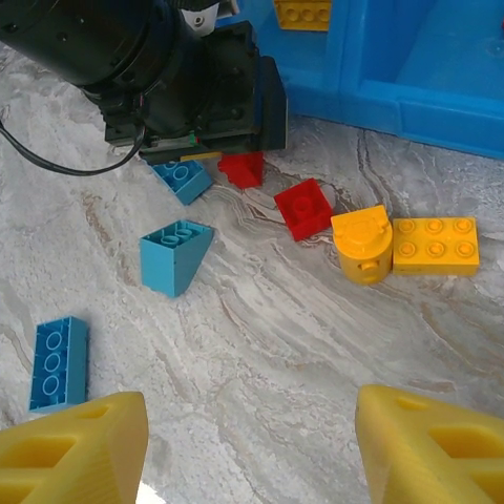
Input: Making a two-panel strip of the yellow brick located at <436, 245> and the red brick located at <305, 206> arranged as they are in the photo, which panel goes on the right, the yellow brick located at <436, 245> or the red brick located at <305, 206>?
Output: The yellow brick.
Input: If you kept only the pixel columns with index below width / 2, would the part of the bin located at <434, 105> still be visible?
Output: No.
Input: When the yellow brick located at <436, 245> is spotted after the red brick located at <305, 206> during a straight side-to-side glance across the photo, toward which side, right or left, is the glance moving?
Output: Right.
Input: To centre the bin located at <434, 105> by extending the frame, which side should I extend, left or right?
Output: Right.
